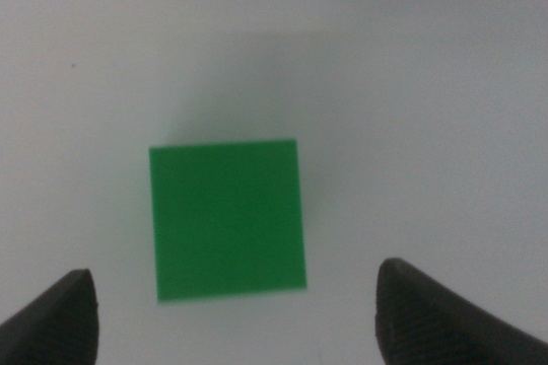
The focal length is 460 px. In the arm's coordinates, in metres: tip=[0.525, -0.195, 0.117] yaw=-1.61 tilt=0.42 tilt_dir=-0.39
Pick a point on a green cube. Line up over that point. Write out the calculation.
Green cube: pixel (226, 219)
Spot straight below the gripper: (222, 278)
Gap right in the picture ≈ 0.002 m
Gap up in the picture ≈ 0.020 m
Picture right, in the arm's axes = (cos(yaw), sin(yaw)) = (cos(-1.61), sin(-1.61)) = (-0.039, -0.999)
Picture up, in the arm's axes = (-sin(yaw), cos(yaw)) = (0.999, -0.039)
Move = gap right × picture right + gap up × picture up = 0.002 × (-0.039, -0.999) + 0.020 × (0.999, -0.039) = (0.020, -0.003) m
Target = tip + move = (0.525, -0.195) + (0.020, -0.003) = (0.545, -0.198) m
Length of the move = √(0.020² + (-0.003)²) = 0.02022 m
Lined up to begin with (within 0.02 m)? 0.02022 ≥ 0.02, so no
